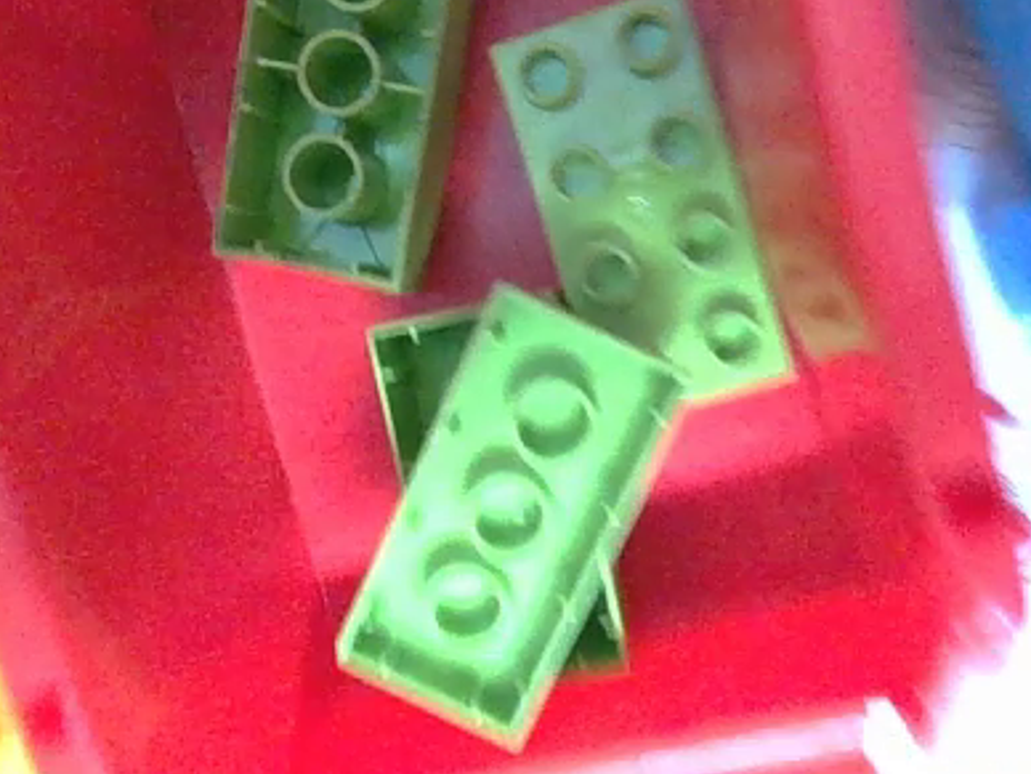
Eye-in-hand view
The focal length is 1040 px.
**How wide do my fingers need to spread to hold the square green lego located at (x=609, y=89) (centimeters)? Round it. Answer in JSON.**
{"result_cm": 3}

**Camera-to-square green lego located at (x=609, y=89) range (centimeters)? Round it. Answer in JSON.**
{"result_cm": 16}

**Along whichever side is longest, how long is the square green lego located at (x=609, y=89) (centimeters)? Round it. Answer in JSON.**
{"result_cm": 6}

